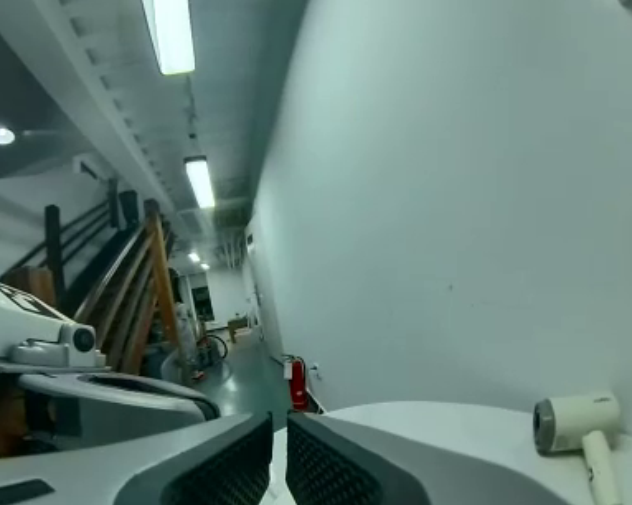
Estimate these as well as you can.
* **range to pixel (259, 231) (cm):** 273
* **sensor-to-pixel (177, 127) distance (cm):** 182
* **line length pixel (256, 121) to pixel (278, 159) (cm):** 67
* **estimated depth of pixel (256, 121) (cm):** 204
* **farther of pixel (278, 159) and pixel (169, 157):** pixel (169, 157)
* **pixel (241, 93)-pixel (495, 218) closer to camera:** pixel (495, 218)
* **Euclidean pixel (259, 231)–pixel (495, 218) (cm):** 251
